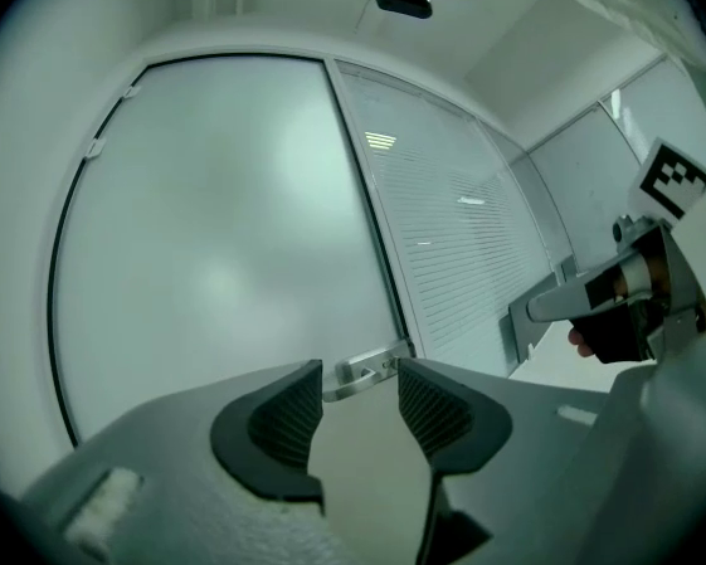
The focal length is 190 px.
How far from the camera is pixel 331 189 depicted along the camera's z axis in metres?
0.452

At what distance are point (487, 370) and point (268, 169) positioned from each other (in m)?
0.883

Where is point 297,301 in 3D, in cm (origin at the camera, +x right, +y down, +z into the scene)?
(-11.1, 3.9, 37.2)

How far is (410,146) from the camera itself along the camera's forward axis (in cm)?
61.2

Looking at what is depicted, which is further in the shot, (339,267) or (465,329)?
(465,329)

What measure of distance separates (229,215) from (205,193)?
87 mm

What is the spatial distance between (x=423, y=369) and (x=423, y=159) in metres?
0.786

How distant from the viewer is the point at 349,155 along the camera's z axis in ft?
1.632

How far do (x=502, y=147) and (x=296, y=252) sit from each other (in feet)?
6.403

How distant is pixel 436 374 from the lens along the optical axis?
0.074 m

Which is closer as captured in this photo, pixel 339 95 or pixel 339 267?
pixel 339 267

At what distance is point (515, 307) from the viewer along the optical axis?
1.855 feet

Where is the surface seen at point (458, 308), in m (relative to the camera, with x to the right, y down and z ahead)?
(0.317, 0.083, 0.525)

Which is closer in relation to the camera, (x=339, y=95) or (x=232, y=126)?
(x=232, y=126)

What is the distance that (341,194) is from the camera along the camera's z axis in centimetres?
46.0

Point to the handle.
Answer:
[368,375]

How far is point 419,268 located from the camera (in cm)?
49.7

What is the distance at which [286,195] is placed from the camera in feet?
1.323
